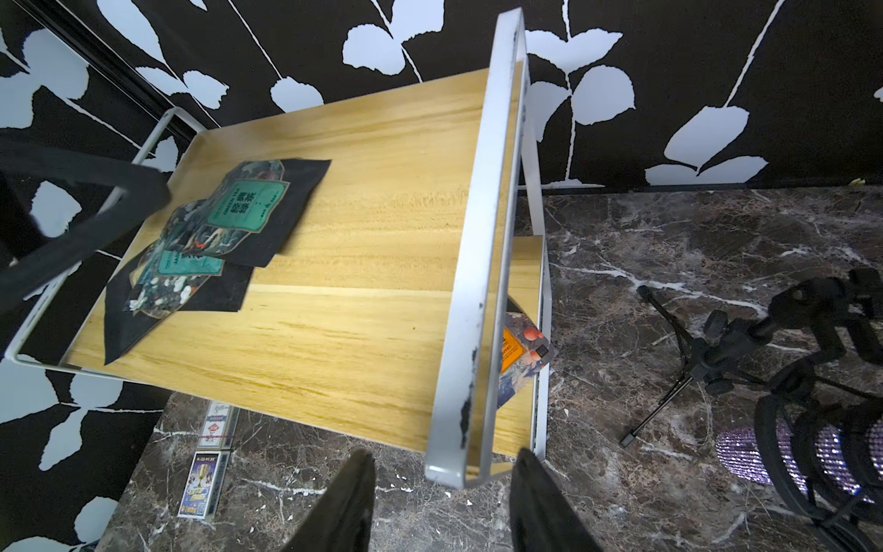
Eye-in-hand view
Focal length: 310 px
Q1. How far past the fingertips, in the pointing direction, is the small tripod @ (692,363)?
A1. Around 18.9 centimetres forward.

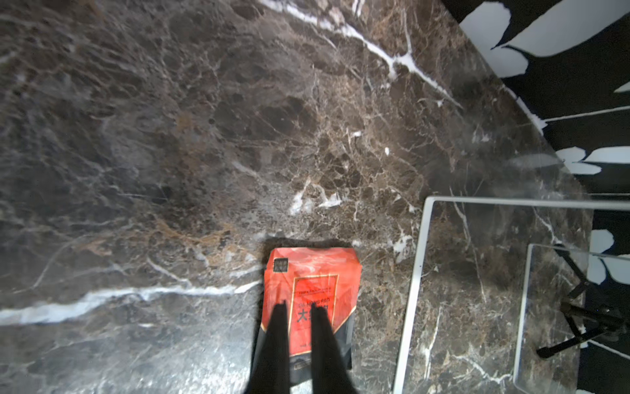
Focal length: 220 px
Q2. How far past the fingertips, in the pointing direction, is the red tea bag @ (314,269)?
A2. Around 5.3 centimetres forward.

